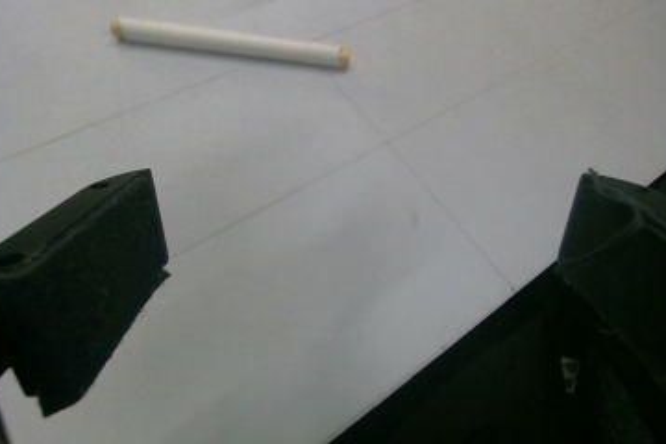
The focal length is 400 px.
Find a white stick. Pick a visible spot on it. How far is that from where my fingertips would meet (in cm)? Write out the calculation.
Where the fingertips would meet: at (352, 204), depth ~ 10.8 cm
White stick: at (230, 43), depth ~ 24.8 cm
Forward = object depth - fingertip depth = 24.8 - 10.8 = 14.0 cm
Right of the fingertips ~ -7.0 cm
Down from the fingertips ~ -10.6 cm
Distance = sqrt(forward**2 + right**2 + down**2) = sqrt(14.0**2 + (-7.0)**2 + (-10.6)**2) = 18.9 cm
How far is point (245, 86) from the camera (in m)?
0.24
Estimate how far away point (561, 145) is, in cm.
25.2
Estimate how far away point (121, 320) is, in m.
0.08
